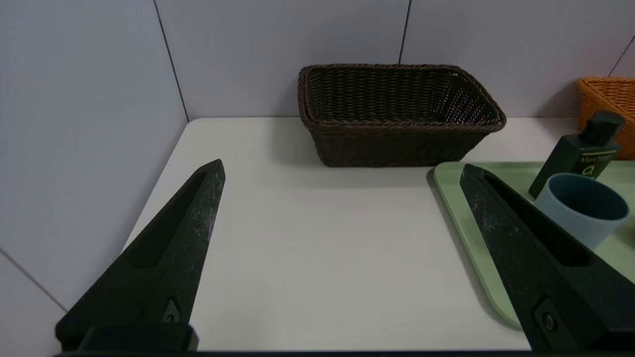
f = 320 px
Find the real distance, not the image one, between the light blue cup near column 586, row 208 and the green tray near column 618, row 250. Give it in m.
roughly 0.104 meters
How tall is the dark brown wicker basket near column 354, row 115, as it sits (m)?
roughly 0.103 meters
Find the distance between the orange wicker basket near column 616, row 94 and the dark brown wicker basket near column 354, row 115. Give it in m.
roughly 0.492 meters
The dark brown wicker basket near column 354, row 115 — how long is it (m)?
roughly 0.289 meters
